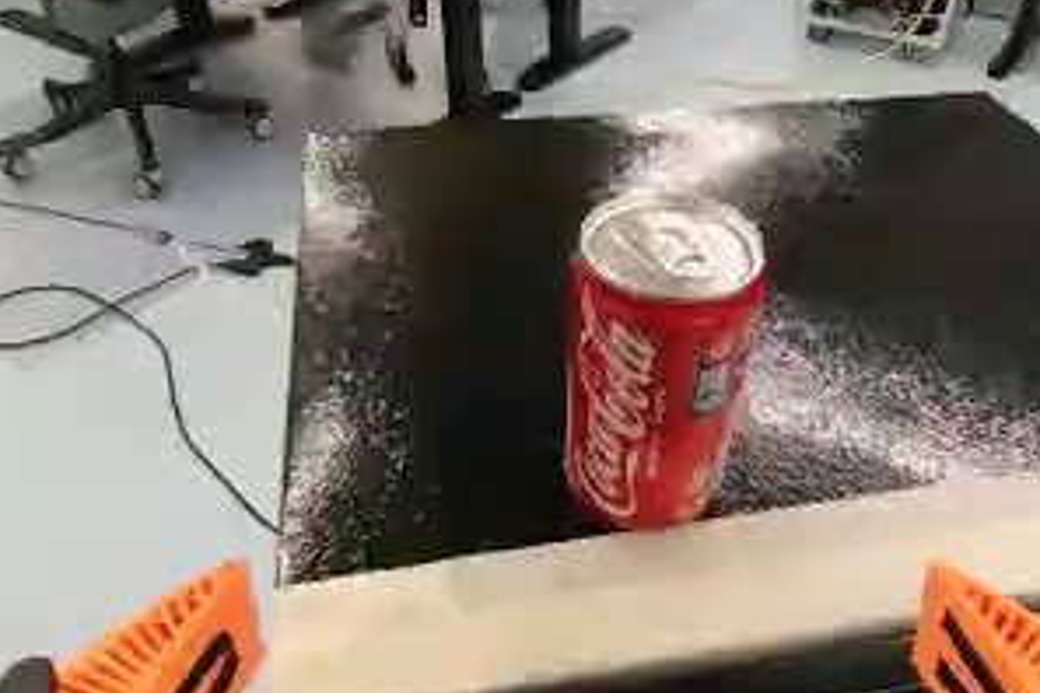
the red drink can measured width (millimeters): 56
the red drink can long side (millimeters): 117
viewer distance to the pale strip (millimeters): 268
